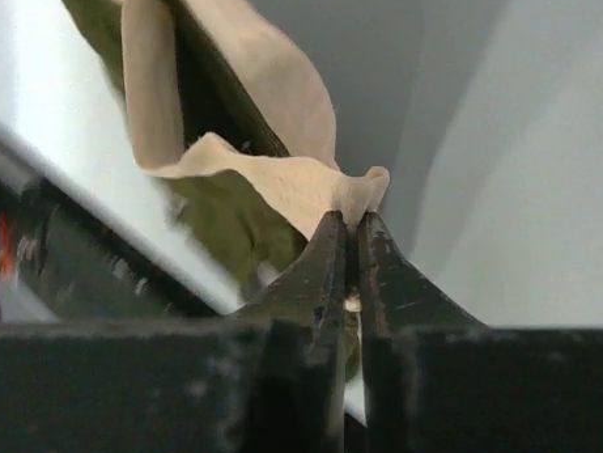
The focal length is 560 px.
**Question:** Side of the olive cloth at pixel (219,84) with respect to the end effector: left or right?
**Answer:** left

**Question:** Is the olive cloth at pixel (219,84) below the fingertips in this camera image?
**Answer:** no

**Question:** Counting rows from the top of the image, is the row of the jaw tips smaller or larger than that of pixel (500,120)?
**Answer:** larger

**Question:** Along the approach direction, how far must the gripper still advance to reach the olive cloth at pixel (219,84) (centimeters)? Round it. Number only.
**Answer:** 7

